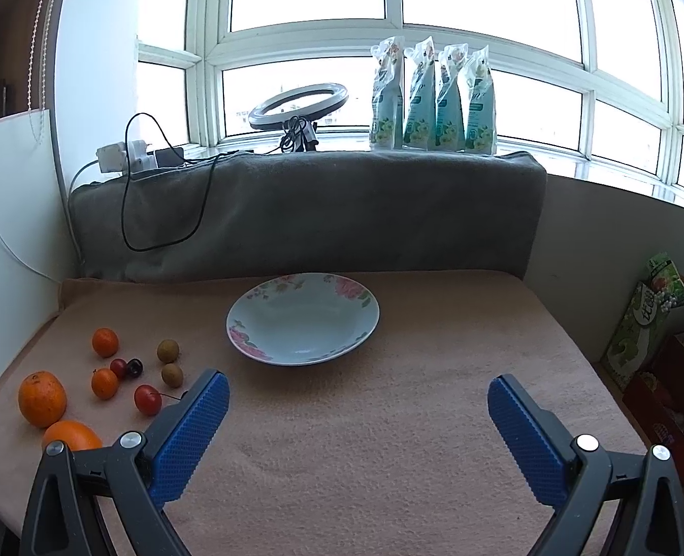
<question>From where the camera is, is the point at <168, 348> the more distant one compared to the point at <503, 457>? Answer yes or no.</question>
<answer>yes</answer>
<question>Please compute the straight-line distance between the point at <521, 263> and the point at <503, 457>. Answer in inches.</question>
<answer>13.6</answer>
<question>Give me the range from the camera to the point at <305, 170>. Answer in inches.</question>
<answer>15.5</answer>
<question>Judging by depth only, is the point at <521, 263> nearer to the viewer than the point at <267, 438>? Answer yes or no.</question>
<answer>no</answer>
